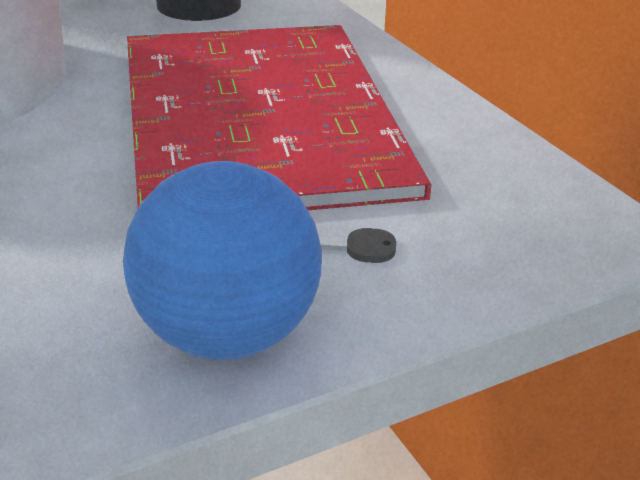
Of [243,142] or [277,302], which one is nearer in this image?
[277,302]

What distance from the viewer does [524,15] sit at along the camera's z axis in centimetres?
97.3

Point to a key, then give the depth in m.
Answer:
(364, 245), 0.407 m

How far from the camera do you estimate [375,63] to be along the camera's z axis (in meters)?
0.58

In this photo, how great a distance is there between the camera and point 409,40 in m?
1.19

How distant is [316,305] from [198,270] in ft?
0.28

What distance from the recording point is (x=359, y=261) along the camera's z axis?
403 millimetres

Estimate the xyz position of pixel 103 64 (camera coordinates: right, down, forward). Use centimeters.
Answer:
(-13.4, -10.9, 56.7)

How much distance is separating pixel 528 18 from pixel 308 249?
72.5 centimetres

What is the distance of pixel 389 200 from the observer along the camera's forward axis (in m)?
0.44

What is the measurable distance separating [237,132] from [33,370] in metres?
0.18

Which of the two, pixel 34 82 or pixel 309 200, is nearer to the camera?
pixel 309 200

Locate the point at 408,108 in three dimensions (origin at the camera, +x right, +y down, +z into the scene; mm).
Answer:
(51, -76, 527)

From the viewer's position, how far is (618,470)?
1.02 m

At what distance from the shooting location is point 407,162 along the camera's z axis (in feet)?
1.50

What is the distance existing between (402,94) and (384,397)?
0.797 ft

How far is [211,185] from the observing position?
1.030 ft

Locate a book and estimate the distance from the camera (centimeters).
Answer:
(269, 114), 49.6 centimeters
